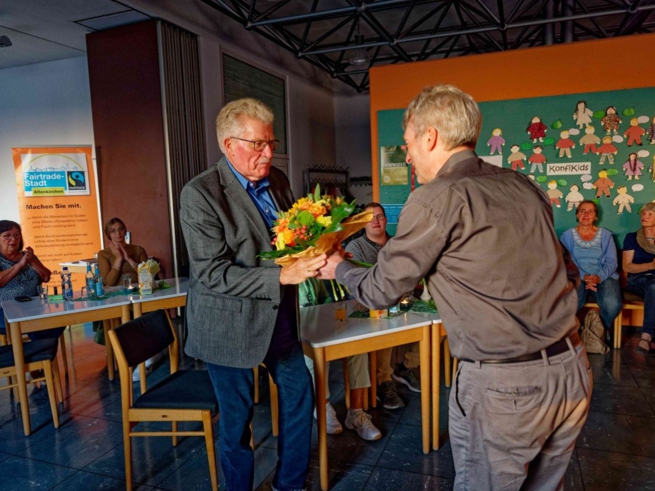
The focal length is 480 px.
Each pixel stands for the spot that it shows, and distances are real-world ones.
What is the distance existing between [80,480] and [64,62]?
6.72 metres

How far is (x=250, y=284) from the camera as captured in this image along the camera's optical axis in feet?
6.46

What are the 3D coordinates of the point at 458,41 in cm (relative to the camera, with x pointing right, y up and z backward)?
(243, 378, -877)

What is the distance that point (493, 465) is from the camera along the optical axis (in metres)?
1.42

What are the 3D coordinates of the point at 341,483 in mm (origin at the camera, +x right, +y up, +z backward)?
(79, -1299, -2593)

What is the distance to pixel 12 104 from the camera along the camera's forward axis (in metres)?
7.77

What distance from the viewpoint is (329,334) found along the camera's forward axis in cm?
256

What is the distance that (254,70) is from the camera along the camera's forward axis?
24.8 feet

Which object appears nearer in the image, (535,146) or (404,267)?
(404,267)

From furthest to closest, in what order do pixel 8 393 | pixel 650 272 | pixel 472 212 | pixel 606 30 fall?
pixel 606 30
pixel 650 272
pixel 8 393
pixel 472 212

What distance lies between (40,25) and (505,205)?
259 inches

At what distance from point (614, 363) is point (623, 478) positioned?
2.03 meters

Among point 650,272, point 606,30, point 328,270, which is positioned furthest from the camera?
point 606,30

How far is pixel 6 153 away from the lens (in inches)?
313

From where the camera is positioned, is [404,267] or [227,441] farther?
[227,441]

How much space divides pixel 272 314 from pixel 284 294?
140 millimetres

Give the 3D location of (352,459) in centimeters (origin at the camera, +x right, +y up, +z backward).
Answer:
(15, -127, -282)

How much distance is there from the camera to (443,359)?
433 cm

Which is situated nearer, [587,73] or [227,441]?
[227,441]

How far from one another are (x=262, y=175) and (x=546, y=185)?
179 inches

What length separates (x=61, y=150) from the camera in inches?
259

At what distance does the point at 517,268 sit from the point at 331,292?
2219 mm

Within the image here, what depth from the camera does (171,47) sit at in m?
5.79
